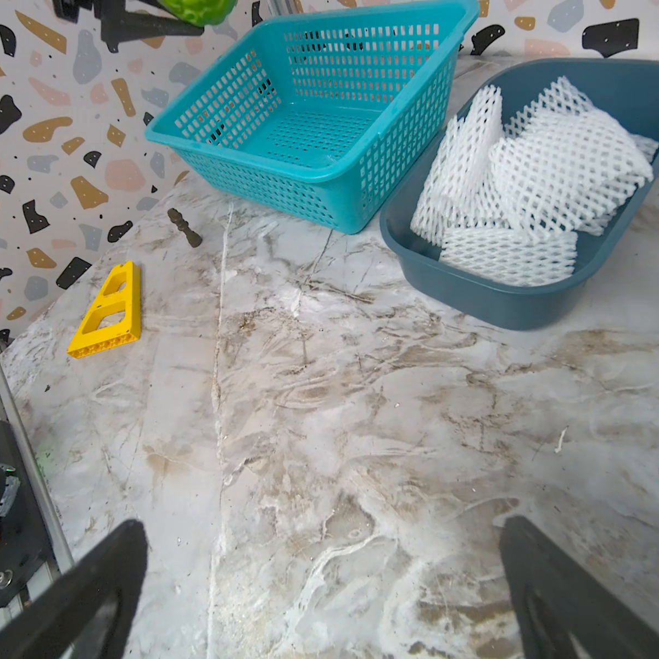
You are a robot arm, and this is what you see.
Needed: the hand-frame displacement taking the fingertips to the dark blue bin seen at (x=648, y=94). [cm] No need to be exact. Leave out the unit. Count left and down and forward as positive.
[-26, -11, 29]
